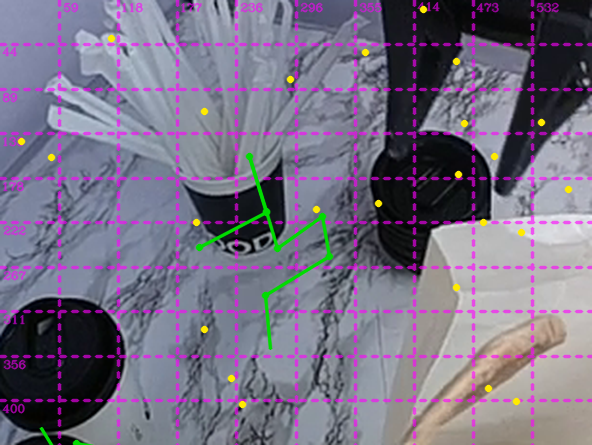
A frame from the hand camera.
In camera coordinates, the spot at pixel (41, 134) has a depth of 690mm.
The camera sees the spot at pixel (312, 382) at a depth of 461mm.
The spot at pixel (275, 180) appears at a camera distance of 487mm.
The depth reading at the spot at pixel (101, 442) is 375mm.
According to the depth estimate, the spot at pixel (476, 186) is 472mm from the camera.
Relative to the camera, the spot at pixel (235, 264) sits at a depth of 539mm.
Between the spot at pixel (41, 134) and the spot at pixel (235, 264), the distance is 309mm.
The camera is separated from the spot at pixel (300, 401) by 452mm.
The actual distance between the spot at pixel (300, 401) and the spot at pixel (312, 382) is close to 17mm.
